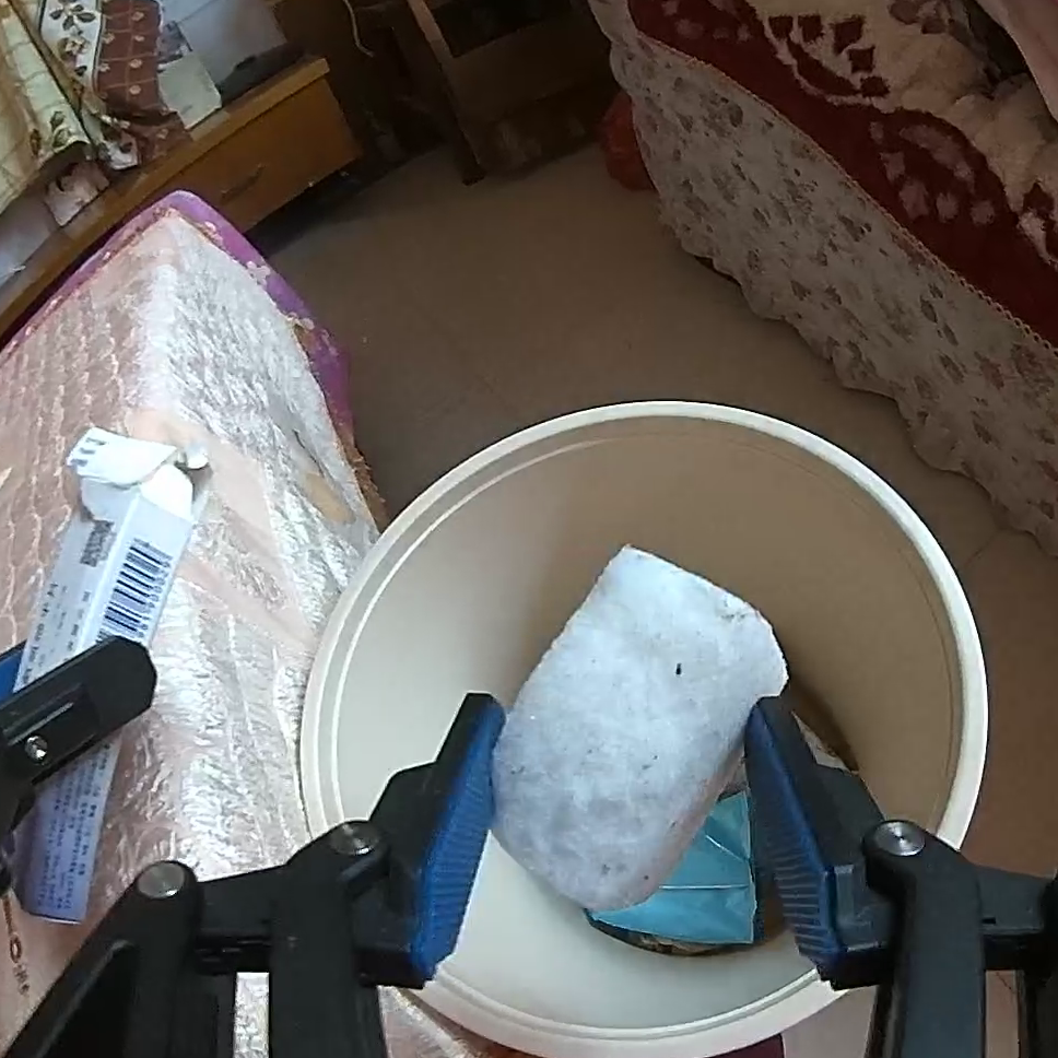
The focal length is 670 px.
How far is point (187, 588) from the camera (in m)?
0.223
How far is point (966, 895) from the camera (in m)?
0.061
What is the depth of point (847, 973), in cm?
6.1
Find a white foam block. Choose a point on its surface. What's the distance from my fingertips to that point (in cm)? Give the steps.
Where the fingertips would meet: pixel (623, 717), depth ≈ 12.9 cm
White foam block: pixel (627, 721), depth ≈ 10.1 cm
Forward = object depth − fingertip depth = 10.1 − 12.9 = -2.8 cm
Right of the fingertips ≈ 0.0 cm
Down from the fingertips ≈ -0.7 cm
Distance = √(forward² + right² + down²) = √((-2.8)² + 0.0² + (-0.7)²) = 2.9 cm
